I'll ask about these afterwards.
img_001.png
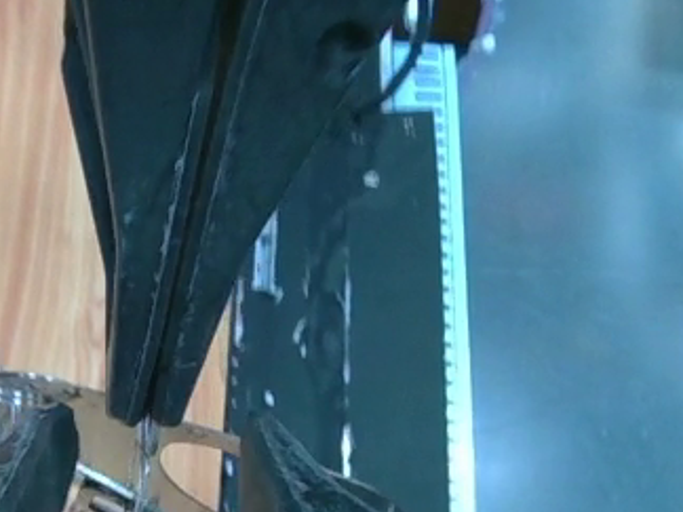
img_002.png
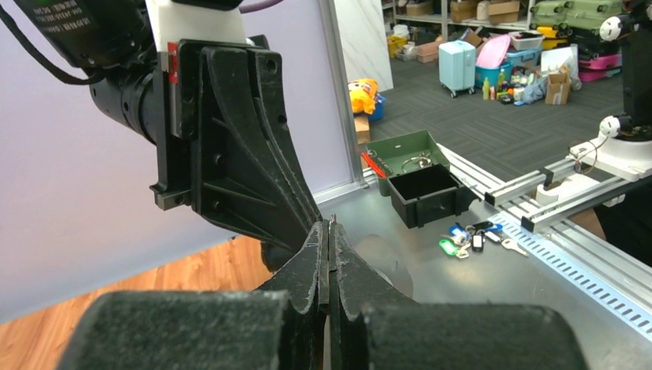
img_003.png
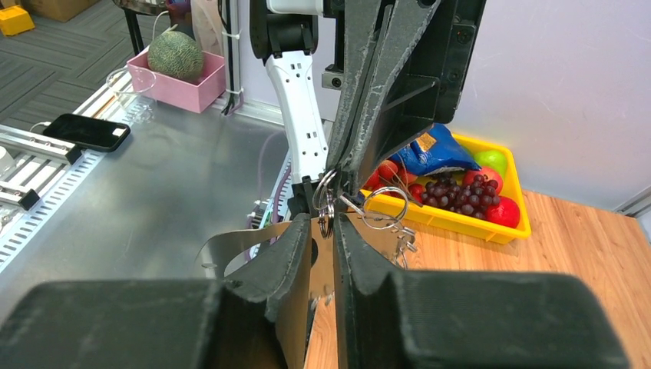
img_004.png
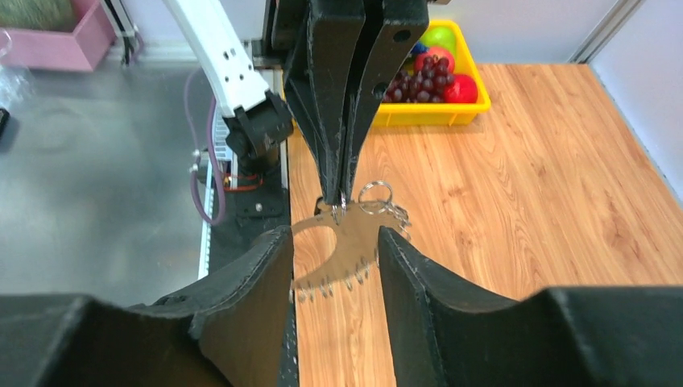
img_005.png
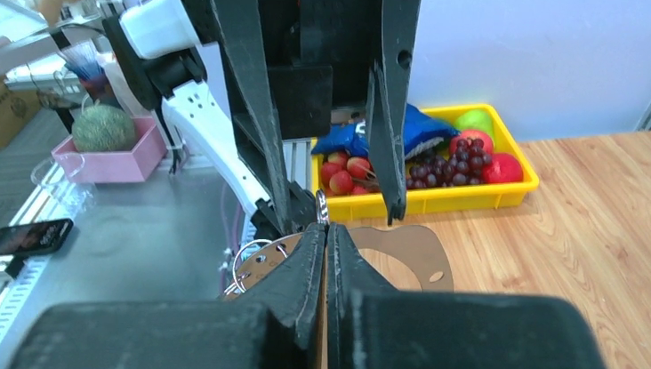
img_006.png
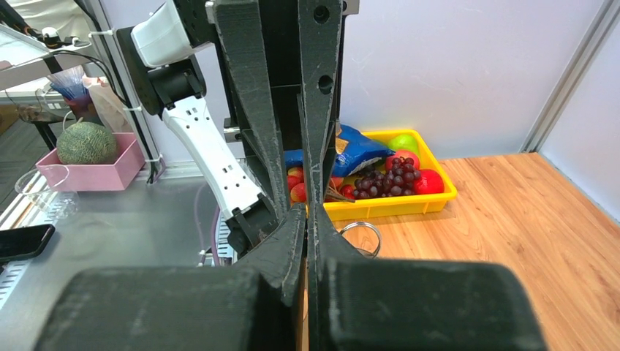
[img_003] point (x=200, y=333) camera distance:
3.2 centimetres
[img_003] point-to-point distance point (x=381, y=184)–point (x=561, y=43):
41.0 centimetres
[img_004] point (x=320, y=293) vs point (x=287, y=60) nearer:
Point (x=287, y=60)
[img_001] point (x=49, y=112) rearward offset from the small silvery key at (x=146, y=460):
38.2 centimetres
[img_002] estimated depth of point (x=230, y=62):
17.3 centimetres
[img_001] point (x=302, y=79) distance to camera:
13.2 centimetres
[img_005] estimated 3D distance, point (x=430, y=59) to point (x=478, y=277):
40.7 centimetres
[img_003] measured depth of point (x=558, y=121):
69.6 centimetres
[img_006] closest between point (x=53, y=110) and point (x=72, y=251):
Point (x=72, y=251)
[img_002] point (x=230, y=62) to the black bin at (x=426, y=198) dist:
60.4 centimetres
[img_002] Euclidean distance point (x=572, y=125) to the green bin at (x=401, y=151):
236.0 centimetres
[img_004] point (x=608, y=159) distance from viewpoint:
66.9 centimetres
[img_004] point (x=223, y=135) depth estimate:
60.4 centimetres
